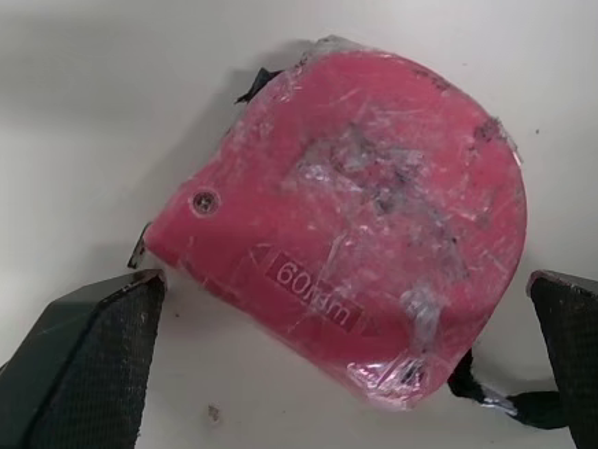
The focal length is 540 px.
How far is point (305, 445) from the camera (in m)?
0.101
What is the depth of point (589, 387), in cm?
8.4
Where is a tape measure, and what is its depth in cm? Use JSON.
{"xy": [350, 213], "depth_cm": 8.6}
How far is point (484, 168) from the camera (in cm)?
9.4
